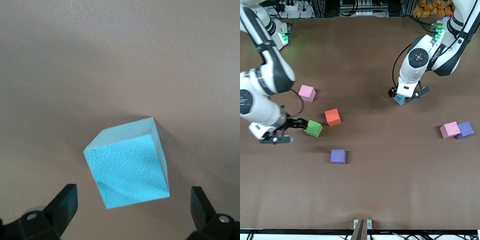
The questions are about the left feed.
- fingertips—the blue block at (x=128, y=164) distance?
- About 1.3 in
